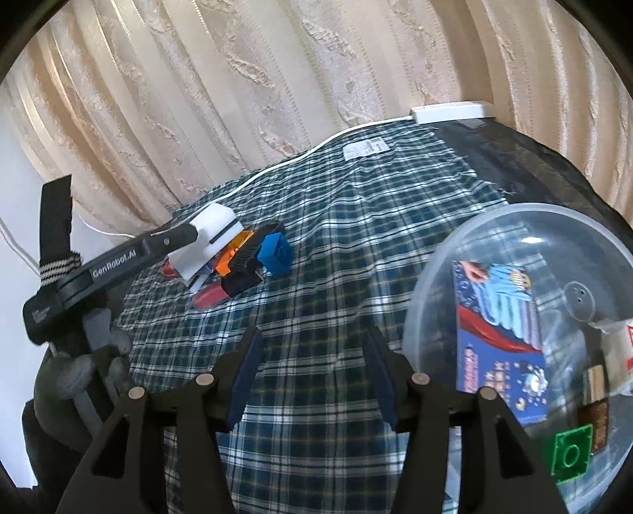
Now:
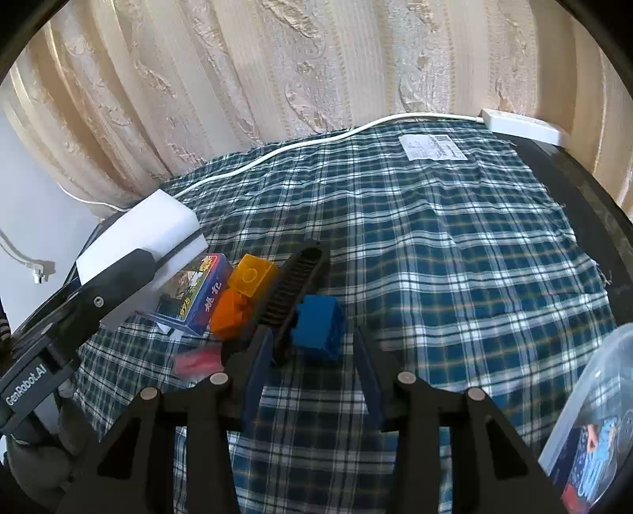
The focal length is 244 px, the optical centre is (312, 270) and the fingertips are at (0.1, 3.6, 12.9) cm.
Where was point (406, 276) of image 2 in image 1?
[327, 221]
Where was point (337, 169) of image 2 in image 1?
[298, 177]
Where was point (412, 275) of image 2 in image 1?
[331, 220]
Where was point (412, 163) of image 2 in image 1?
[347, 162]
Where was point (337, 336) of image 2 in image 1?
[280, 249]
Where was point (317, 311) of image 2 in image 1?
[271, 241]
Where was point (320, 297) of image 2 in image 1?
[273, 235]
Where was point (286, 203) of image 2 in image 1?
[263, 205]
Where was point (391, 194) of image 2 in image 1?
[329, 184]
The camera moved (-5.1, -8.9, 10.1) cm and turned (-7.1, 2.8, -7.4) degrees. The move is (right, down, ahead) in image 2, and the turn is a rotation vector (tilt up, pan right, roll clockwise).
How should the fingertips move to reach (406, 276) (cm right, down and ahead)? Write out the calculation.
In image 1: (327, 221)
Lens distortion: small
Without the rotation = (327, 221) rotated by (7.1, -2.8, 7.4) degrees = (324, 190)
Parallax in y = 190 - 276 = -86 px
Pixels from centre = 190 - 270 = -80 px
Depth = (focal length * move down - pixels from centre * move ahead) / parallax = (244 * (-8.9) - (-80) * 10.1) / (-86) = (-2171.6 - (-808)) / (-86) = -1363.6 / (-86) = 15.9 cm
Right of the camera ≈ 6.4 cm
Down from the camera ≈ 0.4 cm
From the fingertips = (right, down, depth) - fingertips = (6.4, 0.4, 15.9) - (0.1, 3.6, 12.9) = (6.3, -3.2, 3.0) cm
Between the fingers? no
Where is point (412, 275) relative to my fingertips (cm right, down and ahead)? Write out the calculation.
In image 1: (331, 220)
Lens distortion: small
Without the rotation = (331, 220) rotated by (7.1, -2.8, 7.4) degrees = (328, 190)
Parallax in y = 190 - 275 = -85 px
Pixels from centre = 190 - 270 = -80 px
Depth = (focal length * move down - pixels from centre * move ahead) / parallax = (244 * (-8.9) - (-80) * 10.1) / (-85) = (-2171.6 - (-808)) / (-85) = -1363.6 / (-85) = 16.0 cm
Right of the camera ≈ 7.0 cm
Down from the camera ≈ 0.4 cm
From the fingertips = (right, down, depth) - fingertips = (7.0, 0.4, 16.0) - (0.1, 3.6, 12.9) = (6.9, -3.2, 3.1) cm
Between the fingers? no
